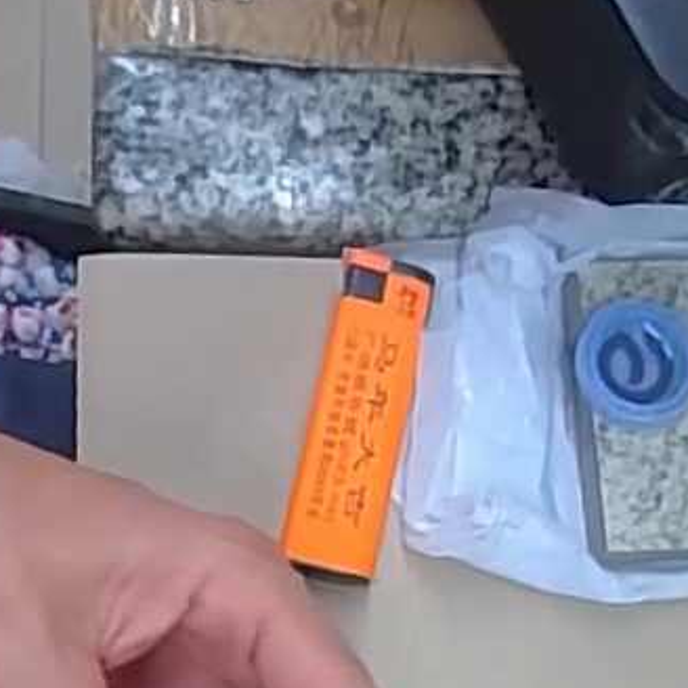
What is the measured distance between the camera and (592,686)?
11.81 inches

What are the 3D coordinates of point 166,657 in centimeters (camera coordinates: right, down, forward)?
(-3.7, 6.6, 26.4)

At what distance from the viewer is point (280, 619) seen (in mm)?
237

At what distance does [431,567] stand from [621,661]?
2.09 inches

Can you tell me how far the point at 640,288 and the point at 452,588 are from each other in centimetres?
8.9

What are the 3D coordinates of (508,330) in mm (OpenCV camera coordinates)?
(41, -3, 314)

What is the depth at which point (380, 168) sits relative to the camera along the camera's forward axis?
1.105 ft

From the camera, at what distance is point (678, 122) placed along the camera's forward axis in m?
0.239

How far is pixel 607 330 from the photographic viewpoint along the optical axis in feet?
1.021

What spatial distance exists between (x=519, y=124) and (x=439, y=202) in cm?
3.2

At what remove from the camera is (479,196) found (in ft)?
1.098

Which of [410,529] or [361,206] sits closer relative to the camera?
[410,529]

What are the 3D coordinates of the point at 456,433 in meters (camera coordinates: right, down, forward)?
(0.028, 0.022, 0.308)

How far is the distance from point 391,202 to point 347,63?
0.039 m

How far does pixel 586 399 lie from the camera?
0.305 metres

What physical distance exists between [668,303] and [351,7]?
11.4 cm

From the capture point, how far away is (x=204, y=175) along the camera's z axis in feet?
1.089

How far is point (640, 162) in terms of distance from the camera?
13.59 inches

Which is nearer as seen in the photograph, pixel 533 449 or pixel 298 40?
pixel 533 449

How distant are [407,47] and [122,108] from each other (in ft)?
0.249
